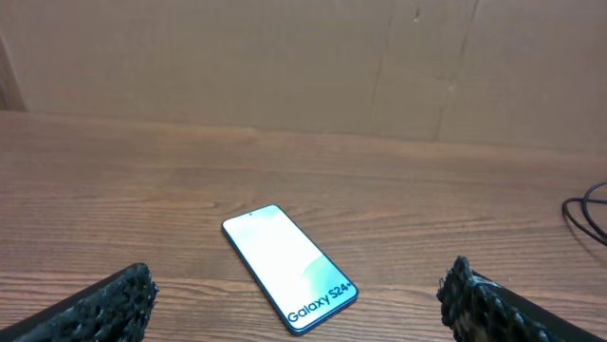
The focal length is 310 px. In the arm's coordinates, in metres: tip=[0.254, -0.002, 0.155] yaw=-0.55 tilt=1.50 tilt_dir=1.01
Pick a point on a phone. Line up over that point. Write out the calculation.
Phone: at (308, 289)
Where the gripper would land: below the image
Gap right in the image ≈ 0.021 m
Gap up in the image ≈ 0.125 m
Image right, in the arm's axes = (cos(yaw), sin(yaw)) = (cos(-0.55), sin(-0.55)) = (0.853, -0.523)
Image up, in the arm's axes = (-sin(yaw), cos(yaw)) = (0.523, 0.853)
Move = gap right × image right + gap up × image up = 0.021 × (0.853, -0.523) + 0.125 × (0.523, 0.853) = (0.083, 0.096) m
Target = tip + move = (0.254, -0.002) + (0.083, 0.096) = (0.337, 0.094) m
Length of the move = √(0.083² + 0.096²) = 0.127 m
Lined up before the move (within 0.02 m)? 0.127 ≥ 0.02, so no
